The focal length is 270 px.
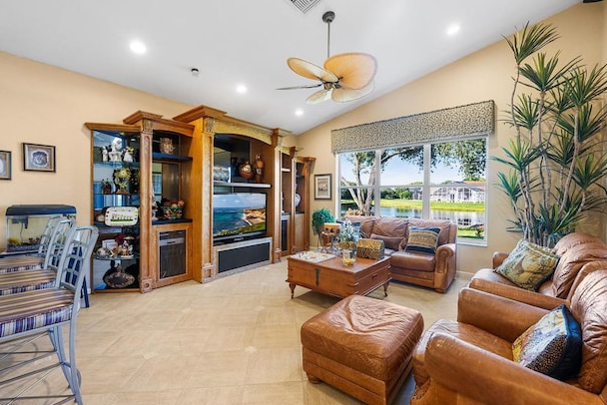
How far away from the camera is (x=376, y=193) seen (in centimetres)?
532

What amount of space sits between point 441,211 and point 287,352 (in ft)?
11.8

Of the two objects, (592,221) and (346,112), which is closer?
(592,221)

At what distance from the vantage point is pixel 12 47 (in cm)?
282

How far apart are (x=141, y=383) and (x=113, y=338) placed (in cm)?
81

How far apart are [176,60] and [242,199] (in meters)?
2.20

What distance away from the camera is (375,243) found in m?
3.31

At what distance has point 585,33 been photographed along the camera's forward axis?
10.8 ft

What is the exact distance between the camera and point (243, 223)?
464cm

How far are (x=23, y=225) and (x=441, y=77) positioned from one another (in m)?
5.96

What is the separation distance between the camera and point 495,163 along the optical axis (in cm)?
392

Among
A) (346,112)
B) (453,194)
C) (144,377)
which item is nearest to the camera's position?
(144,377)

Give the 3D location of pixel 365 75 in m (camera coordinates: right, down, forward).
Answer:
(0.59, -1.20, 2.50)

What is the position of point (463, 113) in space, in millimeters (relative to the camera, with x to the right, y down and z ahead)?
(2470, -1377, 4077)

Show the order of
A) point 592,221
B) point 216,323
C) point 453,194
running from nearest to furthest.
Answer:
point 216,323
point 592,221
point 453,194

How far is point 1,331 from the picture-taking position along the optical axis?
1301mm

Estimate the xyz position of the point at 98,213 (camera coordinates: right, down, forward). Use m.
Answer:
(-2.70, 0.15, 3.56)

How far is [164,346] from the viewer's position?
232 cm

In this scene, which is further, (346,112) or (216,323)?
(346,112)

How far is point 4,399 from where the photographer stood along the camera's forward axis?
5.51ft

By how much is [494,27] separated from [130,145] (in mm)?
5206

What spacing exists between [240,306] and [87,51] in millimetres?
3331

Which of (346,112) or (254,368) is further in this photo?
(346,112)
